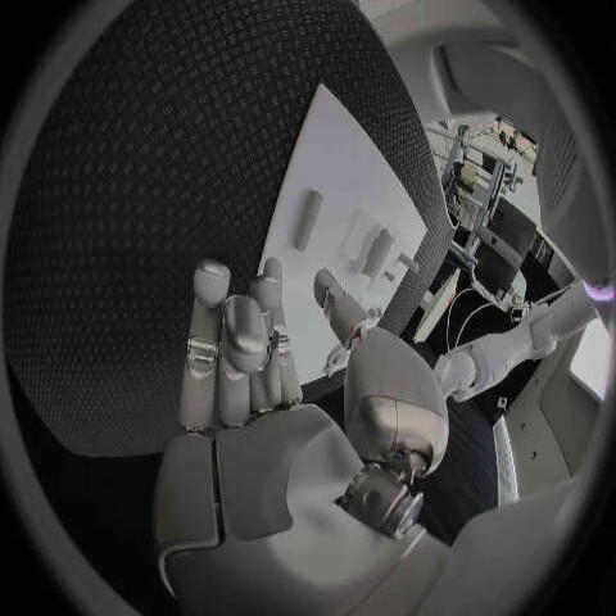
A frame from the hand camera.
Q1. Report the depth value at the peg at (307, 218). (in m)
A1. Looks like 0.161 m.

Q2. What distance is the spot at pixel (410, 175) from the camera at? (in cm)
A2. I'd estimate 22.4 cm.

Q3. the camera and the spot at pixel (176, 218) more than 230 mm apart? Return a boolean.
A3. false

